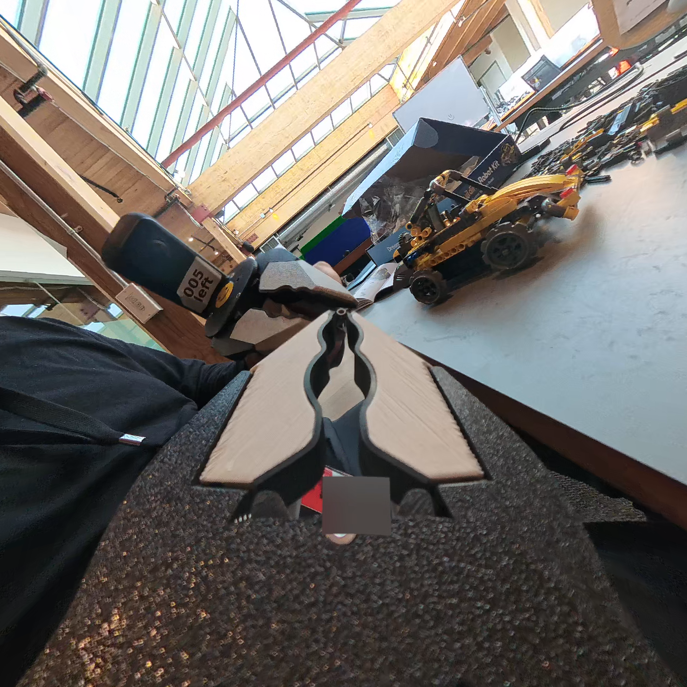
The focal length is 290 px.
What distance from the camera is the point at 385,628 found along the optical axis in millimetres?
41

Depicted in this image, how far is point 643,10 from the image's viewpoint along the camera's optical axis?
1.240 ft

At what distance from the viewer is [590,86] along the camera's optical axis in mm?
1819

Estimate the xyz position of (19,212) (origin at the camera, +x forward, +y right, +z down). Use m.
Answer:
(0.897, -1.007, -0.408)

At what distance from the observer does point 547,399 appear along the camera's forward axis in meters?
0.125

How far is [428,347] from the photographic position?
0.238 m

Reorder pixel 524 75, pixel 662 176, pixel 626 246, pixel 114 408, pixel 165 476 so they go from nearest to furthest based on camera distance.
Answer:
pixel 165 476
pixel 626 246
pixel 662 176
pixel 114 408
pixel 524 75

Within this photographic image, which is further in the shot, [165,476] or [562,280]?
[562,280]

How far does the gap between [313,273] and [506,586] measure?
0.544 ft

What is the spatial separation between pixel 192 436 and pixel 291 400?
0.086 ft

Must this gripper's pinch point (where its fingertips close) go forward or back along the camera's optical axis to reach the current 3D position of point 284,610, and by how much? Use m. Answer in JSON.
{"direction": "back", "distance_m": 0.111}

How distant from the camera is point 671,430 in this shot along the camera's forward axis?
8.7cm

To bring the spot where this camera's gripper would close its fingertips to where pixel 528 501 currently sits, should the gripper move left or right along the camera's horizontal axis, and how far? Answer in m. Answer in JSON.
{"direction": "right", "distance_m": 0.039}

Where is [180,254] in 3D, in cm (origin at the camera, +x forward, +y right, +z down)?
(22.0, -12.5, -6.8)

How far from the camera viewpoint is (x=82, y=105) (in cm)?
261.1

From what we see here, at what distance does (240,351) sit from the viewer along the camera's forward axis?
0.627 feet

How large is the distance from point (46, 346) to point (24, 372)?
0.157 ft

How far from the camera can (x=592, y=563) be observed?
0.166ft

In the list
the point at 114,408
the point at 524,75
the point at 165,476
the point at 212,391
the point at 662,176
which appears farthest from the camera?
the point at 524,75

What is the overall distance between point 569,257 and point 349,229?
0.947m

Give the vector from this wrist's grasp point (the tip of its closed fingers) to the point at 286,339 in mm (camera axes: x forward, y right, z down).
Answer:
(18, -33, 12)

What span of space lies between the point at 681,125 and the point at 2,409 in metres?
0.573

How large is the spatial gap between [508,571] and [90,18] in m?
5.704

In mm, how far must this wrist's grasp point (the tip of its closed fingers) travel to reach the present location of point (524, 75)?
5326

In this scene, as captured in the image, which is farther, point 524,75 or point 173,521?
point 524,75

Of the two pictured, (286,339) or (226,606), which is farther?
(286,339)

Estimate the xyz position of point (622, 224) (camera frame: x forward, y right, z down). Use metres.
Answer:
(0.189, 0.182, -0.078)
